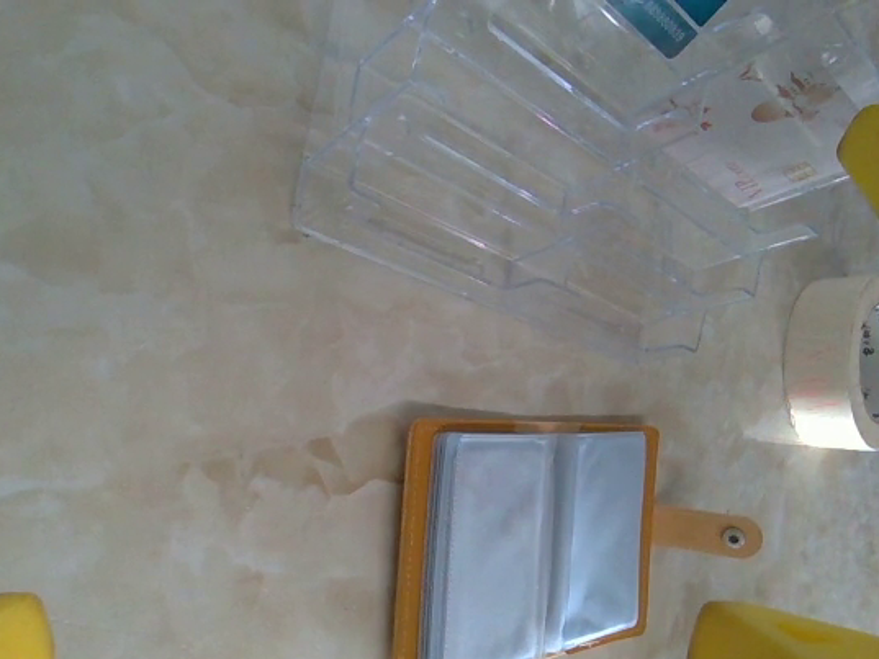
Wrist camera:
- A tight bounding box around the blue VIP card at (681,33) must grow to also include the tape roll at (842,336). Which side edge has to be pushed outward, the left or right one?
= right
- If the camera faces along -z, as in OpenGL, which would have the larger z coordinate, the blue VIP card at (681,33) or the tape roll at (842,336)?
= the blue VIP card
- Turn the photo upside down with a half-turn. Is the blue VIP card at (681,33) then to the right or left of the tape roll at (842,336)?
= right
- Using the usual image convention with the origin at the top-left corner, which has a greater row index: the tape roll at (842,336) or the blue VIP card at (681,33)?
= the tape roll
